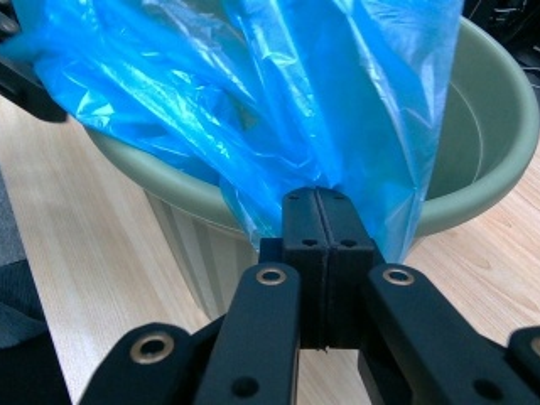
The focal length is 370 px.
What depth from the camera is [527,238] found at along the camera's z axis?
14.38 inches

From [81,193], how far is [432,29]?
1.152 feet

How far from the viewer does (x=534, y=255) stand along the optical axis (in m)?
0.352

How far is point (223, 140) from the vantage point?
0.111 meters

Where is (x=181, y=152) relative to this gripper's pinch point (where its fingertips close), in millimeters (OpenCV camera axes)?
(-40, -23, 9)

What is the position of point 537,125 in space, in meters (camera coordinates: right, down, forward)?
(0.120, -0.034, 0.161)

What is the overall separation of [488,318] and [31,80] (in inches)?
14.34

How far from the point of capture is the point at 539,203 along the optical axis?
1.301ft

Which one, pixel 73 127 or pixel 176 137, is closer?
pixel 176 137

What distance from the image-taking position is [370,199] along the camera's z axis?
0.102 metres

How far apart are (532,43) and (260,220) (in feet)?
7.338

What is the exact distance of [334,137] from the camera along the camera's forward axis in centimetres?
10.3

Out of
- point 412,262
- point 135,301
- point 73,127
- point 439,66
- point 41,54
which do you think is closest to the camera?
point 439,66

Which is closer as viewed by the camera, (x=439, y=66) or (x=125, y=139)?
(x=439, y=66)

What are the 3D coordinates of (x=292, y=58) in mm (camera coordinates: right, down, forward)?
(6, -40, 101)

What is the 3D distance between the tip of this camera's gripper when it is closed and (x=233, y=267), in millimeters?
68

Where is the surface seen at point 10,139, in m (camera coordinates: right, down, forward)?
(-0.282, -0.069, 0.401)

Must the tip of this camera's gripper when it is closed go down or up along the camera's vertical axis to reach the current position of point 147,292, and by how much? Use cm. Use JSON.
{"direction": "down", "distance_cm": 6.8}

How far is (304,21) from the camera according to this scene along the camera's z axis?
99 millimetres

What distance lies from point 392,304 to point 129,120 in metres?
0.101

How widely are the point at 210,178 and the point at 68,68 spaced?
80 mm

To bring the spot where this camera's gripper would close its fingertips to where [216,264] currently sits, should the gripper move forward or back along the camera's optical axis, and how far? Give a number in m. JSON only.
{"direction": "forward", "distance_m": 0.064}

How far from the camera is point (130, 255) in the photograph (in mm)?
323

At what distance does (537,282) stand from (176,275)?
1.077ft

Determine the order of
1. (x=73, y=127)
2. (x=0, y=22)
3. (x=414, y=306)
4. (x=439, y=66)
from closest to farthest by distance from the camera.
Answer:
1. (x=414, y=306)
2. (x=439, y=66)
3. (x=0, y=22)
4. (x=73, y=127)

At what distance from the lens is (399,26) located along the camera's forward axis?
96mm

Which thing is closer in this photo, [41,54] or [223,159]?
[223,159]
